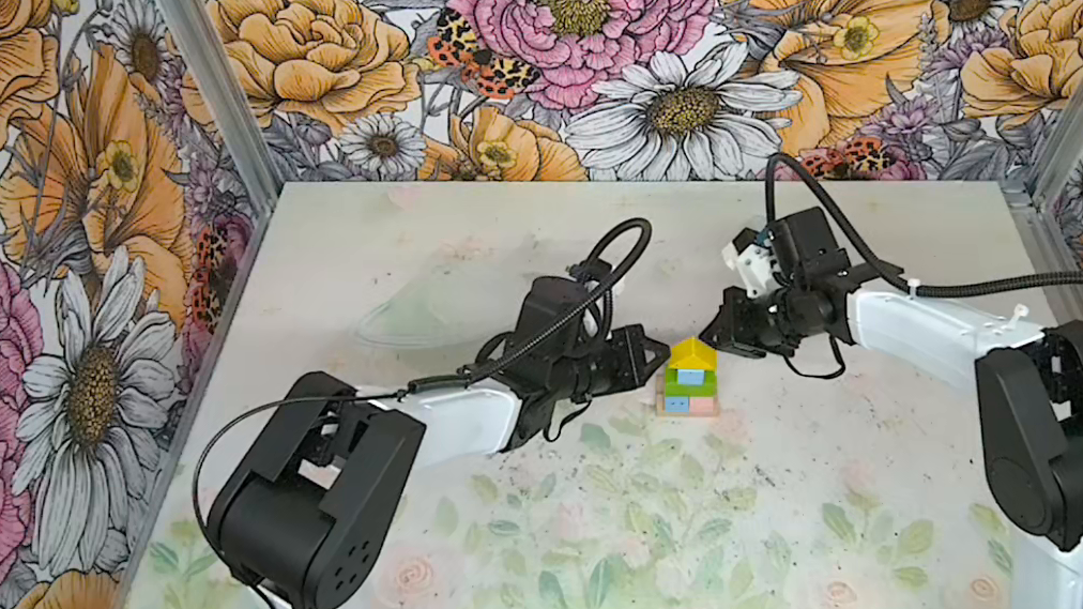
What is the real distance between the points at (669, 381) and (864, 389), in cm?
25.9
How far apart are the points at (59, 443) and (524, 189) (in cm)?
67.4
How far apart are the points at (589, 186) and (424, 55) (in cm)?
32.0
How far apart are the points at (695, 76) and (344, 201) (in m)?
0.553
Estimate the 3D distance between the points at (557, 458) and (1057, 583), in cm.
54.1
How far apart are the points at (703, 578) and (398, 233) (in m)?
0.635
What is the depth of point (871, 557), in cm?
88.9
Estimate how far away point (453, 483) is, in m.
0.930
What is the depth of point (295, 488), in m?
0.510
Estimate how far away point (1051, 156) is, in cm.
121.4
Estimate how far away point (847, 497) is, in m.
0.926
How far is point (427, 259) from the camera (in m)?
1.141
